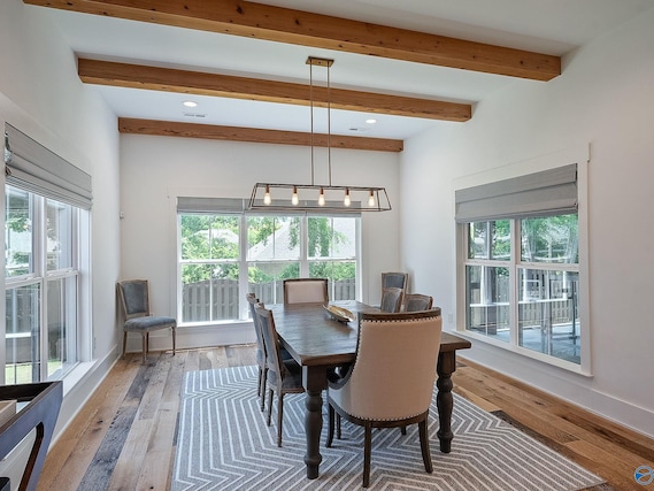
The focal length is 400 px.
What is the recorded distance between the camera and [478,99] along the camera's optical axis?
430 cm

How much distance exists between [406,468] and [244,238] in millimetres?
3816

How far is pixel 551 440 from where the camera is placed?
2636mm

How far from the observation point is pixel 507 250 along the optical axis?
160 inches

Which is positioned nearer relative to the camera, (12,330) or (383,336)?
(383,336)

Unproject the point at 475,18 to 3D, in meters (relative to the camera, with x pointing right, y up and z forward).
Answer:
(1.03, 1.58, 2.73)

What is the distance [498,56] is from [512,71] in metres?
0.21

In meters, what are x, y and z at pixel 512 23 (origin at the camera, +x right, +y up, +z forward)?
(1.32, 1.58, 2.80)

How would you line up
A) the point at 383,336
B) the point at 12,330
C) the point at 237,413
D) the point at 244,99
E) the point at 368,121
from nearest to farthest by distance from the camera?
the point at 383,336 < the point at 12,330 < the point at 237,413 < the point at 244,99 < the point at 368,121

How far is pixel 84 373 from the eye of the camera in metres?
3.41

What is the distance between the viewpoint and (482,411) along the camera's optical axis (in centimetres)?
314

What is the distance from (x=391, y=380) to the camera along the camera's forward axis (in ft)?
7.03

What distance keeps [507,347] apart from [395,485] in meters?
2.28

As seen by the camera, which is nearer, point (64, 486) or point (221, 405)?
point (64, 486)

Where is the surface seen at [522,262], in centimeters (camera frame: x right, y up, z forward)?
(194, -17, 388)

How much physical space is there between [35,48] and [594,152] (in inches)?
157

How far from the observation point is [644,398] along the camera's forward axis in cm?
273

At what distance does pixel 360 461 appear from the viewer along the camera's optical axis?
2.46m

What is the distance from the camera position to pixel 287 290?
4442 millimetres

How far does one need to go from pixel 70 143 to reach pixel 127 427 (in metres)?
2.23

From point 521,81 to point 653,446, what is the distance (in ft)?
10.3

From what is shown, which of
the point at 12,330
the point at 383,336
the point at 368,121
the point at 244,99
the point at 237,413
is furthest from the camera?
the point at 368,121

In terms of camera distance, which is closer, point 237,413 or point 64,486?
point 64,486
